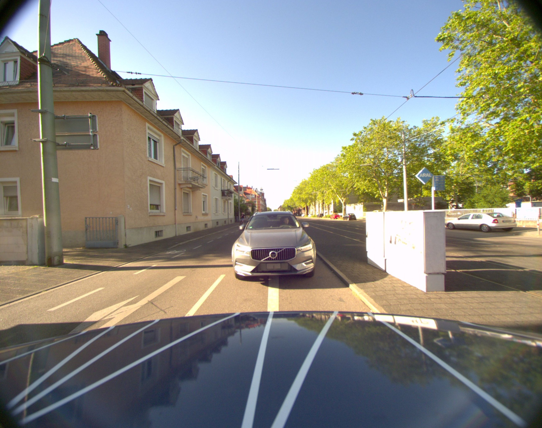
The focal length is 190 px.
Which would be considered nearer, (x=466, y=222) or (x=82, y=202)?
(x=82, y=202)

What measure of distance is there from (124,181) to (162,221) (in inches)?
147

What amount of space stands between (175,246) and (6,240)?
5.45m

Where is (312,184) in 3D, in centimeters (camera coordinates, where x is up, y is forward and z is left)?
(1047, 6391, -1346)

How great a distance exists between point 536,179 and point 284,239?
66.7 m

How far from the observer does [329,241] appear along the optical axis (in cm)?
1033

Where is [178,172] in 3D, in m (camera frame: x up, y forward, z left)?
(3.34, 14.61, 7.17)

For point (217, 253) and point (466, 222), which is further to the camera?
point (466, 222)

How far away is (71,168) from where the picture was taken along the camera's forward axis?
9182 millimetres

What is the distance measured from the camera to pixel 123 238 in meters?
9.20

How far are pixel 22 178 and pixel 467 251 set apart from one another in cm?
1956

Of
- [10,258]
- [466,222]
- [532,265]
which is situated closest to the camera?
[532,265]

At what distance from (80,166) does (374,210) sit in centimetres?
4742

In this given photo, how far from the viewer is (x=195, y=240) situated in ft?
41.4

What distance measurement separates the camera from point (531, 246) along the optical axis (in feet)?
26.4

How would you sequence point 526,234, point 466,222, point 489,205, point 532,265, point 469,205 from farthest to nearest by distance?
point 469,205
point 489,205
point 466,222
point 526,234
point 532,265

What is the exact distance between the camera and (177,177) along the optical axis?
14.5 m

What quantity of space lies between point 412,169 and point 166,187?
30230 millimetres

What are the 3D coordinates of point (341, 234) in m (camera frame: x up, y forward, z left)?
(-1.28, 13.53, -4.95)

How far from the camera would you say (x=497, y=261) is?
218 inches

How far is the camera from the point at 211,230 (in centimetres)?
1982

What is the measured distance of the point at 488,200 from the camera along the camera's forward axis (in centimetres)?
2162
